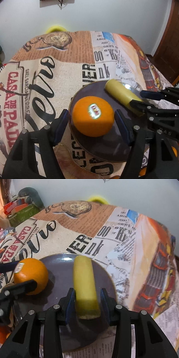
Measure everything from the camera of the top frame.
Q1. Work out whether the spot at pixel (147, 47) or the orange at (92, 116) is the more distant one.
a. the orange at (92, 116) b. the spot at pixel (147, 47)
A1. b.

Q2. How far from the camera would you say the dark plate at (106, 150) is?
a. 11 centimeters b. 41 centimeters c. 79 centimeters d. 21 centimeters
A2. a.

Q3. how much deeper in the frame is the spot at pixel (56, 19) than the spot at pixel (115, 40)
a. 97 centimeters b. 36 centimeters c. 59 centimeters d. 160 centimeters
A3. b.

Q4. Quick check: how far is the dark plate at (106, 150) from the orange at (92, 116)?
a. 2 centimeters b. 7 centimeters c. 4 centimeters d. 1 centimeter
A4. b.

